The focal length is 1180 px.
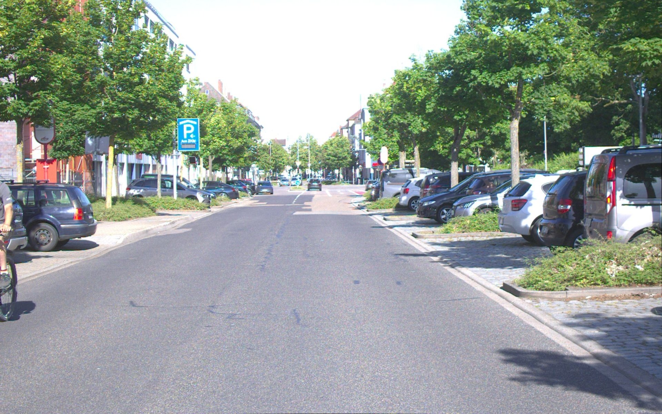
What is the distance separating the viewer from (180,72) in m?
40.9

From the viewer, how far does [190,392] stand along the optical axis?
820 cm

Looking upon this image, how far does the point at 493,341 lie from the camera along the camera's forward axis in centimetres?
1063

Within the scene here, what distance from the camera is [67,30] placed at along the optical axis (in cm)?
2902

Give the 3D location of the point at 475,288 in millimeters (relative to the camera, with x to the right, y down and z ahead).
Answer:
(1941, 1131, 15610)

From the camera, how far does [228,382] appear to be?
28.2 feet

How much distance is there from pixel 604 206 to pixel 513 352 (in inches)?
309

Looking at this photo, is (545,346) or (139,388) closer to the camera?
(139,388)

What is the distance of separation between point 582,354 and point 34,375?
450 centimetres

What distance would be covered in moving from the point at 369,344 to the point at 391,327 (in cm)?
125

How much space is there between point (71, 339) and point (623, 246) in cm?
717

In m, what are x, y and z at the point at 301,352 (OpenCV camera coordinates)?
(-0.23, 1.27, 10.08)

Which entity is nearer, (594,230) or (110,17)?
(594,230)

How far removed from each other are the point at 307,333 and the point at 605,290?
447cm

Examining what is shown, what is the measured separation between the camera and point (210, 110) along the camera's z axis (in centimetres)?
6350

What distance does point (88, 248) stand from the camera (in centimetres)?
2582

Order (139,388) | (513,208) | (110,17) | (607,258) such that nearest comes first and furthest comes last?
(139,388) < (607,258) < (513,208) < (110,17)

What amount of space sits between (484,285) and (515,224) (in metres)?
8.40

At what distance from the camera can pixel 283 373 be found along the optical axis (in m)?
8.94

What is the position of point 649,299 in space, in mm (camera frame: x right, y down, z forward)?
(3690, 1101, 13595)

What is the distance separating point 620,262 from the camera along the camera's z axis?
1461cm

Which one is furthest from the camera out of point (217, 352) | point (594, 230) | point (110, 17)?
point (110, 17)

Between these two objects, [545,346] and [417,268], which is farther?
[417,268]
